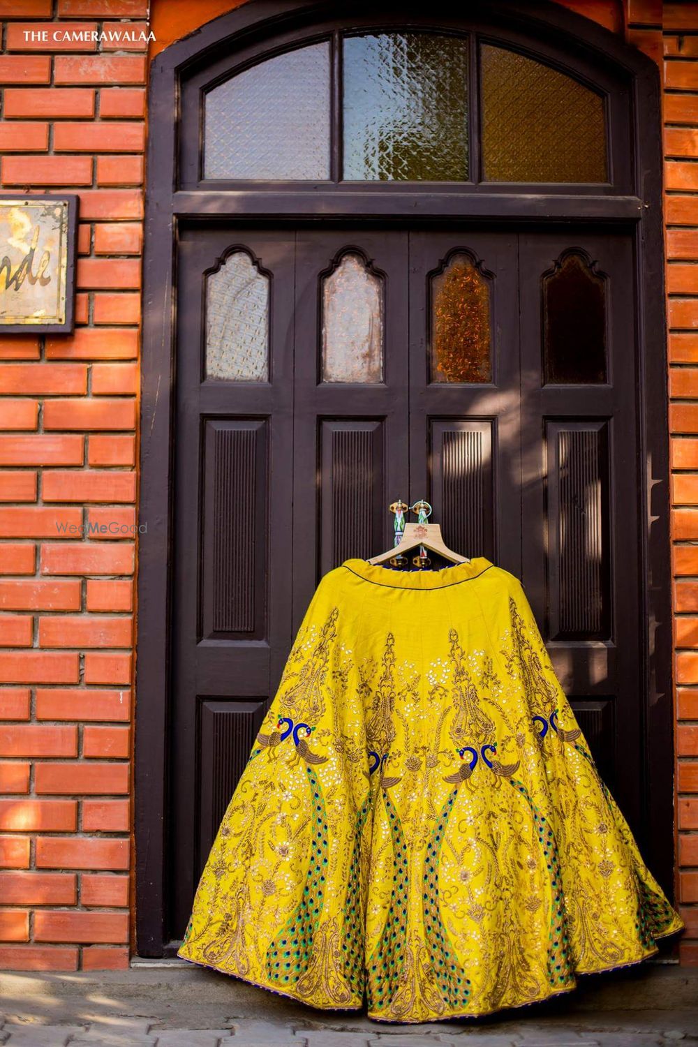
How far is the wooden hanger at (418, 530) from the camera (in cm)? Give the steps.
Edge pixels: (368, 561), (468, 560)
Physical size ≈ 30.4 cm
Size in pixels = sqrt((468 - 368)^2 + (561 - 560)^2) = 100 px
Focal length ≈ 810 px
Depth = focal length * physical size / size in pixels = 810 * 30.4 / 100 = 246.2 cm
